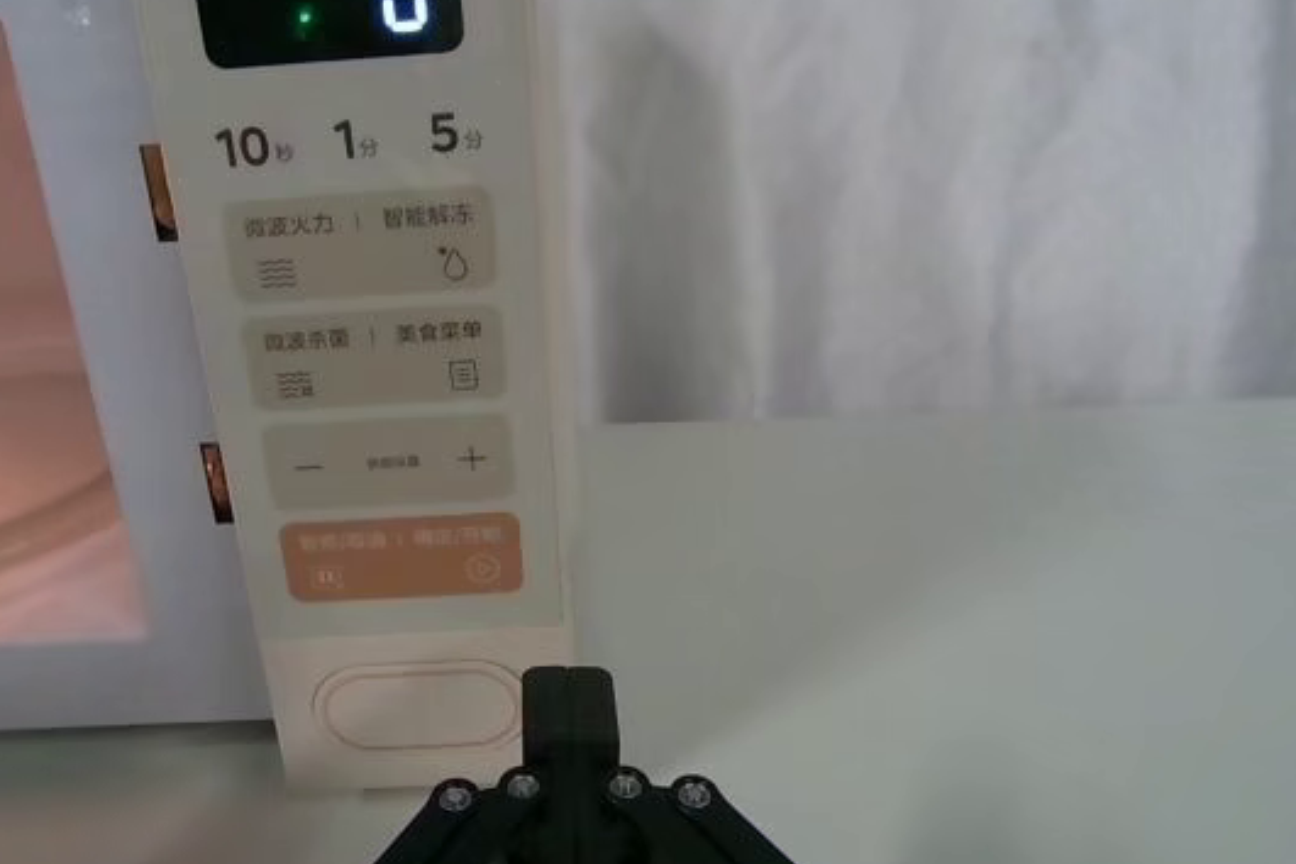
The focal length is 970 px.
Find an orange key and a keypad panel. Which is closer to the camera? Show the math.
Orange key: pixel (401, 560), depth ≈ 23.6 cm
Keypad panel: pixel (362, 308), depth ≈ 21.3 cm
Comparison: 21.3 < 23.6
Closer to the camera: keypad panel
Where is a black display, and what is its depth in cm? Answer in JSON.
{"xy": [328, 1], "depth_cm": 19.0}
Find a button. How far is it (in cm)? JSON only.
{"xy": [416, 706], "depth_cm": 25.3}
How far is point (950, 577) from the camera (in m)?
0.364
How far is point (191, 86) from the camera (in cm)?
19.6
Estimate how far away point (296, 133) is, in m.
0.199
